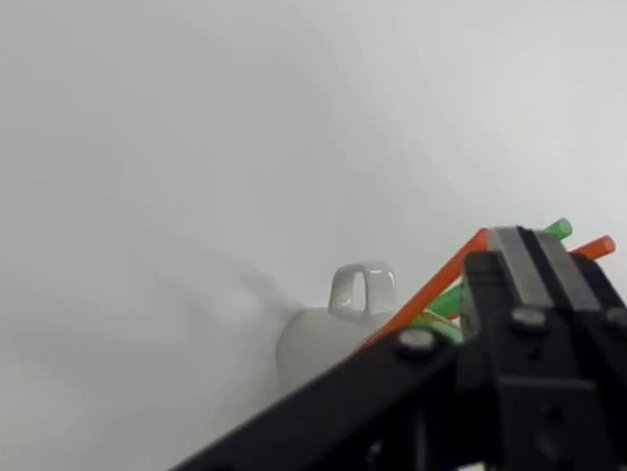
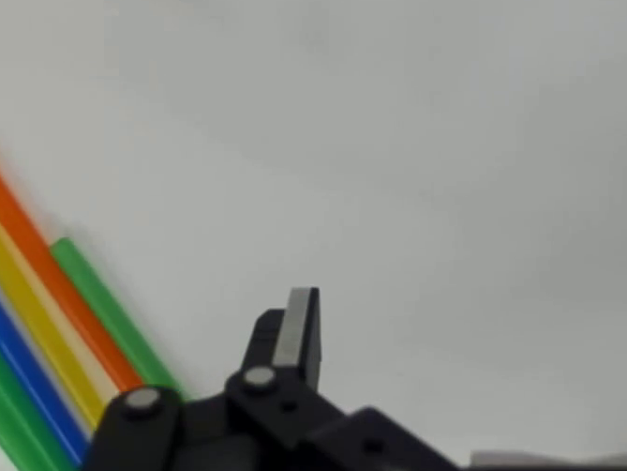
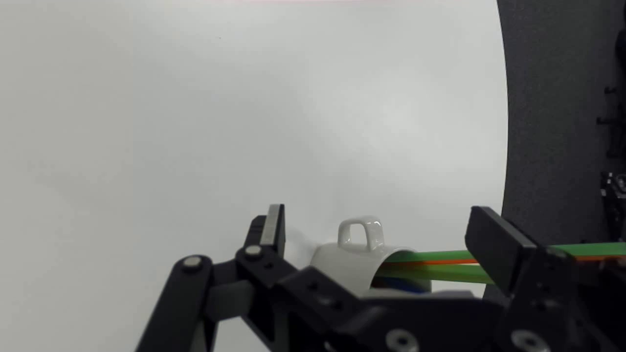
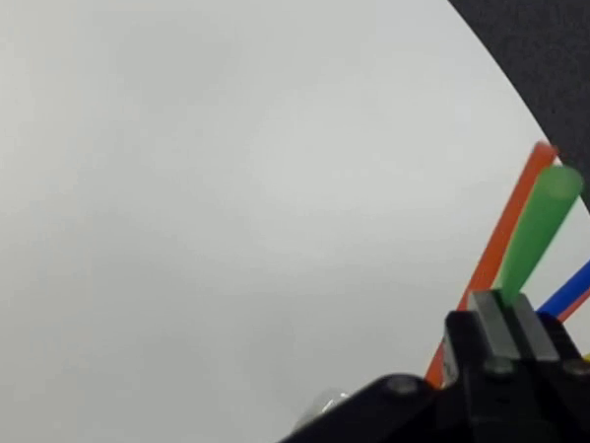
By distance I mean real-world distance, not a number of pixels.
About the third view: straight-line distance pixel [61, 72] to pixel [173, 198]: 12.8cm.
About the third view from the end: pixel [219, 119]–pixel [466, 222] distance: 9.5cm.
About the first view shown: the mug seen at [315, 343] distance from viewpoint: 47.3cm.
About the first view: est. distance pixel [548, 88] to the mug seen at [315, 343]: 29.3cm.
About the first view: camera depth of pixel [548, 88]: 61.2cm.
